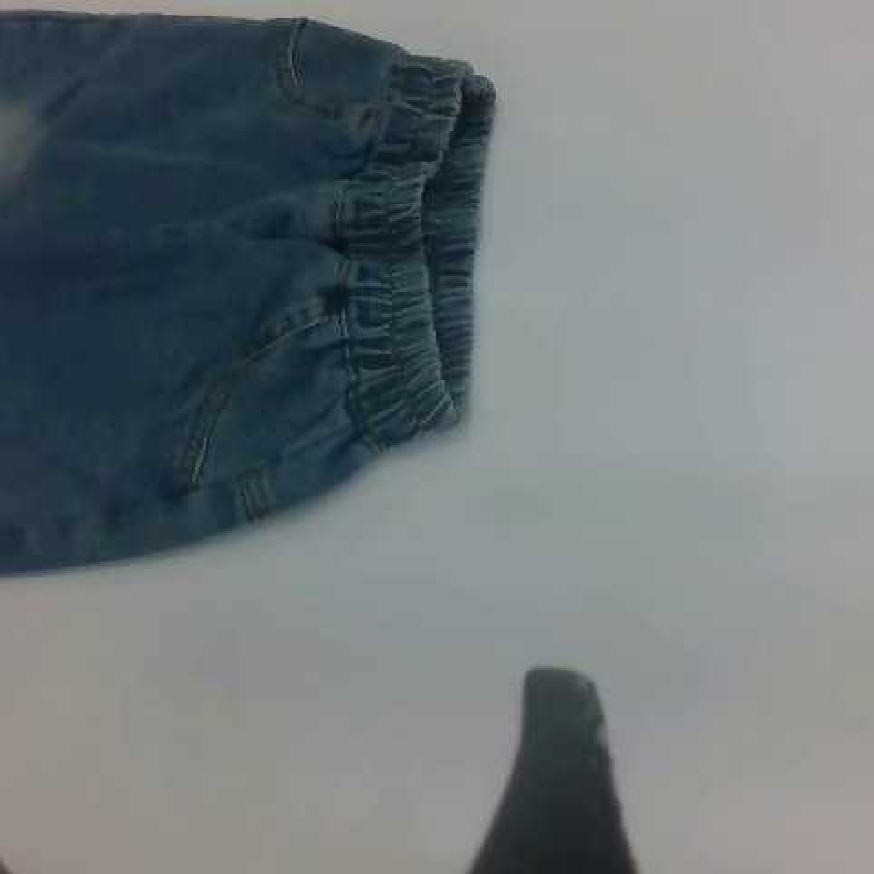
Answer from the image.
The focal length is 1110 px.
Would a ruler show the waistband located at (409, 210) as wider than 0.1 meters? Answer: no
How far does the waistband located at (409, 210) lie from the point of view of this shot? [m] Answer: 0.532
